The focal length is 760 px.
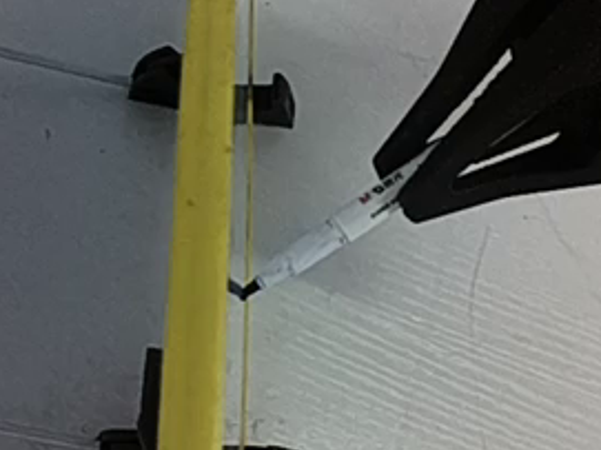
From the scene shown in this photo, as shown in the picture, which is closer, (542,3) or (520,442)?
(542,3)

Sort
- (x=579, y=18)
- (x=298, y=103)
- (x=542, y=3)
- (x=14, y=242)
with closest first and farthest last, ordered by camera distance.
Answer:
(x=579, y=18) → (x=542, y=3) → (x=14, y=242) → (x=298, y=103)

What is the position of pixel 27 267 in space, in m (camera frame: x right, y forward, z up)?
(-0.105, 0.280, -0.017)

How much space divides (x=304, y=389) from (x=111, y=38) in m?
0.18

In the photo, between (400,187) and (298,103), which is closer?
(400,187)

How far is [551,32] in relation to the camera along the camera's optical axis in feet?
0.66

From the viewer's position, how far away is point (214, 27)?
7.9cm

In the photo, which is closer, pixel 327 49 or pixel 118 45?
pixel 118 45

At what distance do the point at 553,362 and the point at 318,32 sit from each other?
20.0 centimetres

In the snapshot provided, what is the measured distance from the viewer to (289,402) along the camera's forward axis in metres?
0.30

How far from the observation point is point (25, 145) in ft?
0.98

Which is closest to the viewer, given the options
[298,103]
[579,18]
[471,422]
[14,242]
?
[579,18]

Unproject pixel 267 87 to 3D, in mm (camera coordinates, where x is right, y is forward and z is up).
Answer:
(-14, 327, 60)

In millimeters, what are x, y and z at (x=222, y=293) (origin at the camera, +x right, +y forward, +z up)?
(-7, 69, -6)

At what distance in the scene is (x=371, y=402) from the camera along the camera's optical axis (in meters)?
0.31

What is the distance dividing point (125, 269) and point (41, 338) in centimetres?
4.4

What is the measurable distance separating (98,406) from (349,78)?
19.8 centimetres

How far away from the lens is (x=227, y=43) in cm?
7.9

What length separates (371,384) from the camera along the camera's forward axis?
31.2 centimetres

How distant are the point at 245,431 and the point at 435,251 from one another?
0.12m

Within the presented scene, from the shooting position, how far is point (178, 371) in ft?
0.21

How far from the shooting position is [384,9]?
0.40 m
